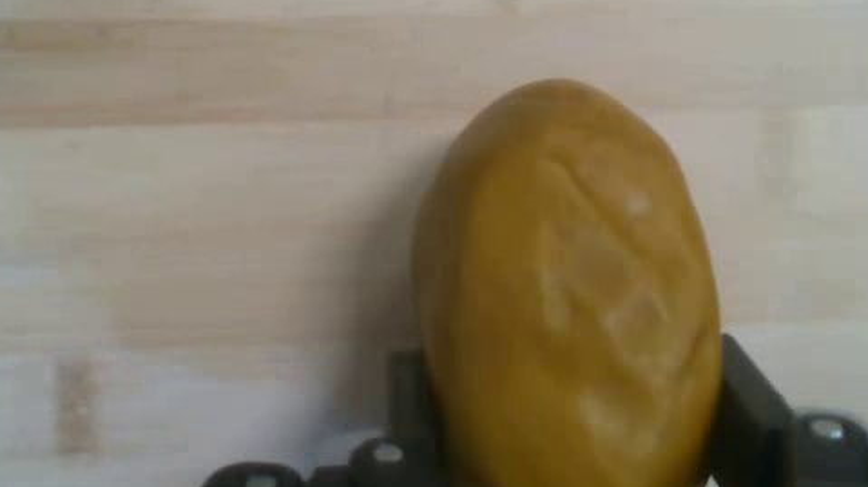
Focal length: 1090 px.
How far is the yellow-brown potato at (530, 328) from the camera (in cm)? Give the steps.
Physical span ≈ 4.4 cm
Endpoints: (426, 356), (713, 279)
Apparent span = √((713 − 426)² + (356 − 279)²) = 297 px
Depth = focal length × physical span / apparent span = 1090 × 4.4 / 297 = 16.1 cm
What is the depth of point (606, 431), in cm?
15.0
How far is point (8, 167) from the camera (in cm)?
22.6
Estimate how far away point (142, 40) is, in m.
0.233
